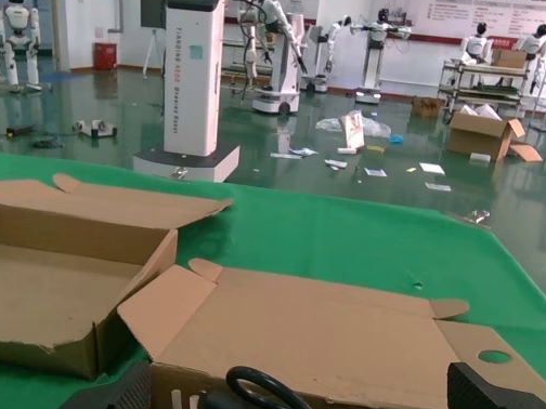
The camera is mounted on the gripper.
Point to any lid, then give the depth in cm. (351, 335), 38 cm
